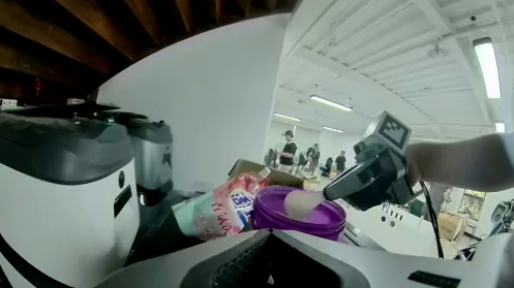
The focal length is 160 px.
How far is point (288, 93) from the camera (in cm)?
368.8
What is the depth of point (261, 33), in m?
1.343
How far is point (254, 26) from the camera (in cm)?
130.4
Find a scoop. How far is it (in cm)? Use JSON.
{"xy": [297, 204], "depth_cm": 24.5}
